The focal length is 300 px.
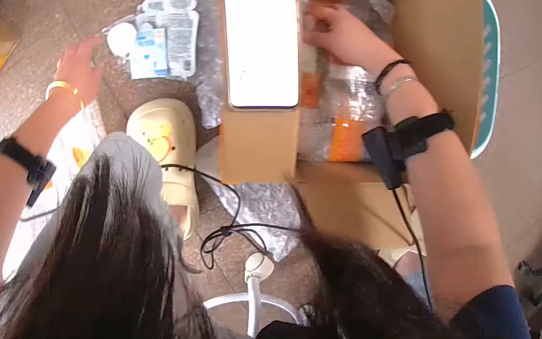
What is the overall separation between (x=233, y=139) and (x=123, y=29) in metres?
0.281

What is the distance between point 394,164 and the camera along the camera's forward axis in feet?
0.998

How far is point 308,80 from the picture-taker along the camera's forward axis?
15.00 inches

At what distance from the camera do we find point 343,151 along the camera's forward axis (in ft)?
1.402

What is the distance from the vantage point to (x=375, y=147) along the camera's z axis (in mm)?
320

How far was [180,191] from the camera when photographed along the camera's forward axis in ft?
1.402

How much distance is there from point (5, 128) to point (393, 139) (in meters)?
0.653

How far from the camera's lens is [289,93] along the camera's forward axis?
0.307 metres

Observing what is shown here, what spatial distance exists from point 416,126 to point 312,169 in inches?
6.53

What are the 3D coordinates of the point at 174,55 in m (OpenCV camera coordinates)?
(-0.144, -0.185, 0.429)

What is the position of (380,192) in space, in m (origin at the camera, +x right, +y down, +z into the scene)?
(0.146, 0.027, 0.374)

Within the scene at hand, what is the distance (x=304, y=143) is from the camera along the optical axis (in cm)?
40.8

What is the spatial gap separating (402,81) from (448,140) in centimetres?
7.4

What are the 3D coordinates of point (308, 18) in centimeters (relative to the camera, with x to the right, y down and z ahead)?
(5.7, -19.8, 35.4)

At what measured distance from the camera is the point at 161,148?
1.337ft

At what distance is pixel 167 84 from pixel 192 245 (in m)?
0.321

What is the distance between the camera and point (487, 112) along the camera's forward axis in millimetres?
440
